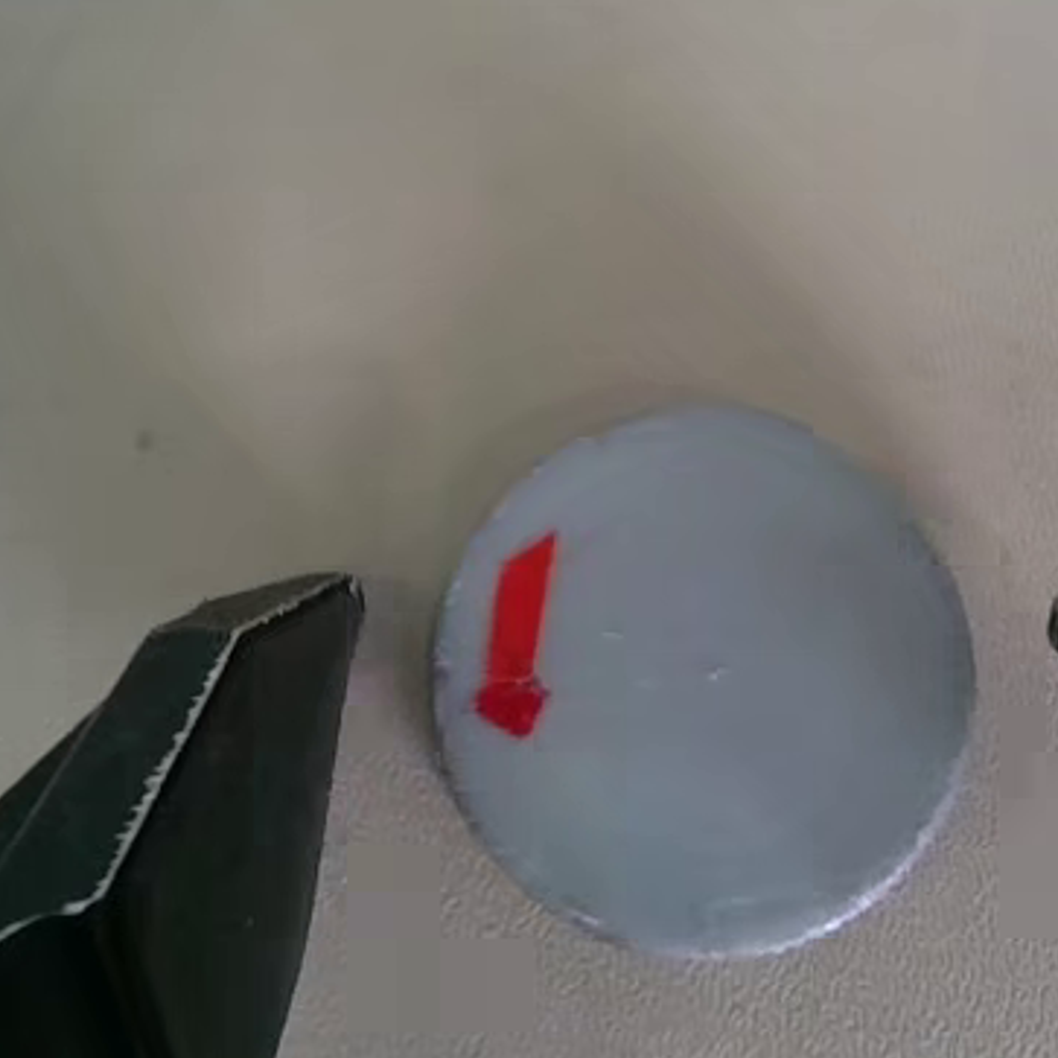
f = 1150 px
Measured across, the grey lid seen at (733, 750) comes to 48 mm.
